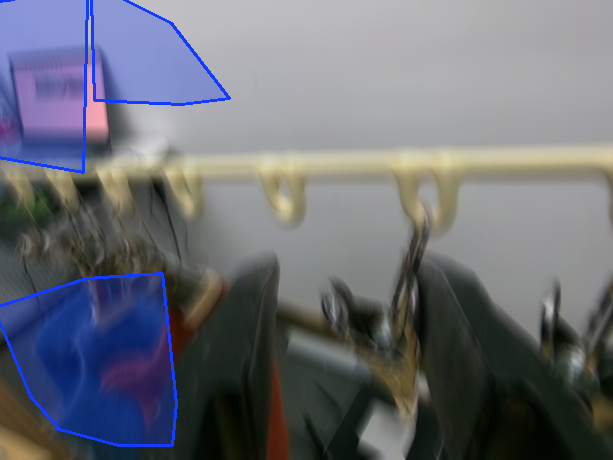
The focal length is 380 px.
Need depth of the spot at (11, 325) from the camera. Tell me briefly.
124.4 cm, roughly.
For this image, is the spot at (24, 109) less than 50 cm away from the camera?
no
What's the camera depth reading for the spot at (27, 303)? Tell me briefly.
The camera is 127.8 cm from the spot at (27, 303).
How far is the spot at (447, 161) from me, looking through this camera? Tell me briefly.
Depth: 8.5 cm.
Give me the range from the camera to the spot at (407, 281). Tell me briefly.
Roughly 9.7 cm from the viewpoint.
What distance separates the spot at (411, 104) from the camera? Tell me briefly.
Somewhere near 63.6 cm.
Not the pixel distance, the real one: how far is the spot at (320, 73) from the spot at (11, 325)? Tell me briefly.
Straight line: 131.2 cm.
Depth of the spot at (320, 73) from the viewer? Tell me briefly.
Estimated at 67.9 cm.
